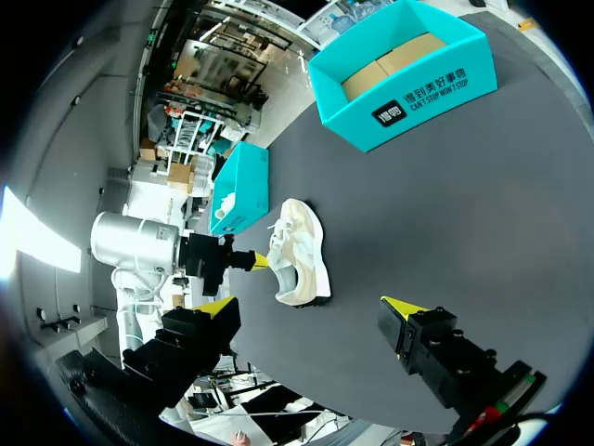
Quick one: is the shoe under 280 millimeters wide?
yes
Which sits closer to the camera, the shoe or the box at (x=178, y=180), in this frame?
the shoe
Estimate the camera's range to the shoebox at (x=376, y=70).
about 386 millimeters
